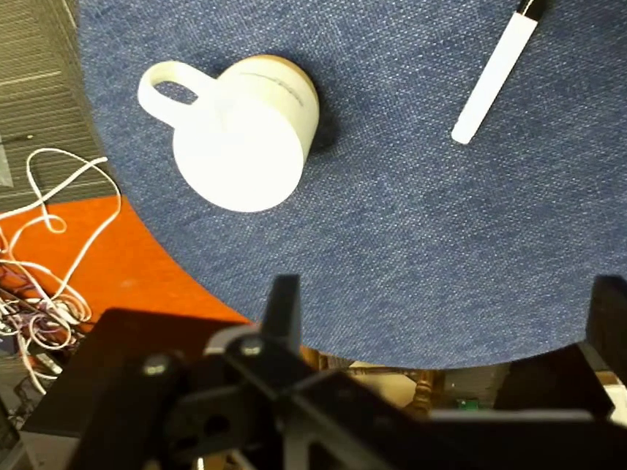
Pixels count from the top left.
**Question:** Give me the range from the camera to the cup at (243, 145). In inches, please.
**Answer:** I'd say 14.1 inches.

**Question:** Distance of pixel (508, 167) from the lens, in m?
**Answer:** It's 0.458 metres away.

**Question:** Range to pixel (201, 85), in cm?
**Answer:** Looks like 40.9 centimetres.

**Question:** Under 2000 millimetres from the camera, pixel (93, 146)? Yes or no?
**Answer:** yes

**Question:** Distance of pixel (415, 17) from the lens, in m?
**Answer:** Around 0.399 metres.

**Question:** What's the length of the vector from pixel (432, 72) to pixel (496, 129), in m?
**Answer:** 0.074 metres

